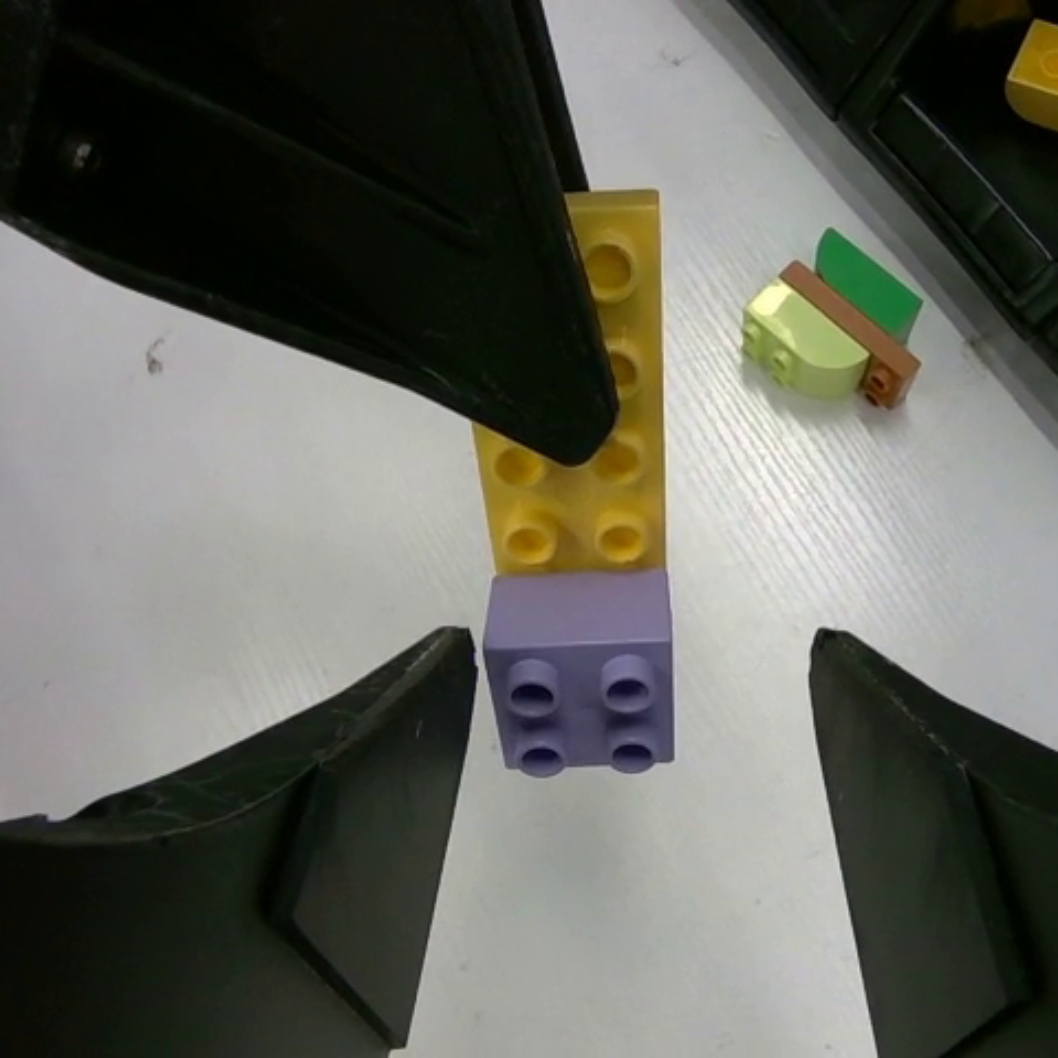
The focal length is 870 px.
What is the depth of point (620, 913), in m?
0.310
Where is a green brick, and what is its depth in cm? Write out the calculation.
Position in the image: (893, 307)
Edges: (818, 247), (913, 322)
Size in pixels = √((913 - 818)² + (322 - 247)²) = 121 px
True size ≈ 4.6 cm
Distance from the camera = focal length · true size / size in pixels = 870 · 4.6 / 121 = 33.1 cm
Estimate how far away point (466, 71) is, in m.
0.100
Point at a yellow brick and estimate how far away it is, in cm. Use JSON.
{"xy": [560, 519], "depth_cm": 14.8}
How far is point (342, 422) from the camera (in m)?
0.370
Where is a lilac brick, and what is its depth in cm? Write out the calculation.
Position in the image: (574, 640)
Edges: (574, 573), (582, 764)
Size in pixels = √((582 - 574)² + (764 - 573)²) = 191 px
True size ≈ 3.3 cm
Distance from the camera = focal length · true size / size in pixels = 870 · 3.3 / 191 = 15.0 cm
